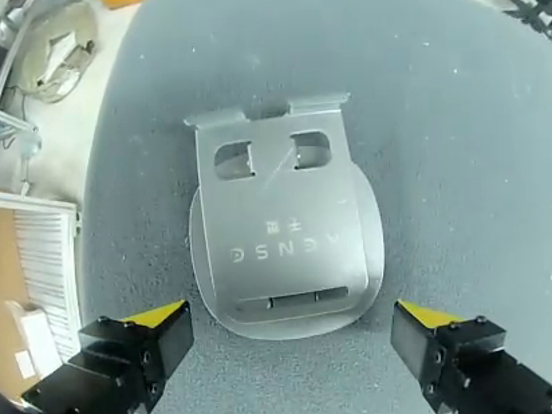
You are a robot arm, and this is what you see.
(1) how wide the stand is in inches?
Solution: 3.4
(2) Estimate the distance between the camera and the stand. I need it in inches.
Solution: 4.1
